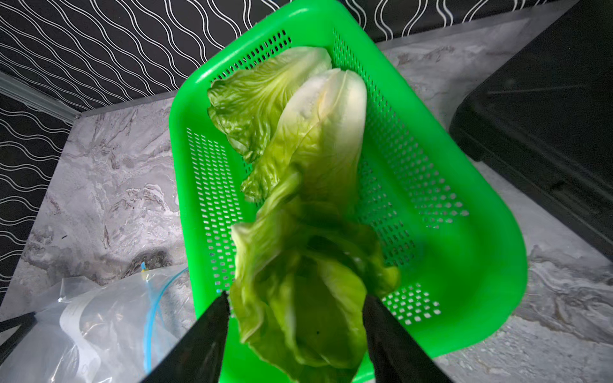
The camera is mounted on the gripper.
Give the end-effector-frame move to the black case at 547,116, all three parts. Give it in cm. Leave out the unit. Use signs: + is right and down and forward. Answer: [21.4, -5.6, 13.0]
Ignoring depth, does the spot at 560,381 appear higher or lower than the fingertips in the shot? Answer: lower
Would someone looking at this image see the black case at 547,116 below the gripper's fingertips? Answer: no
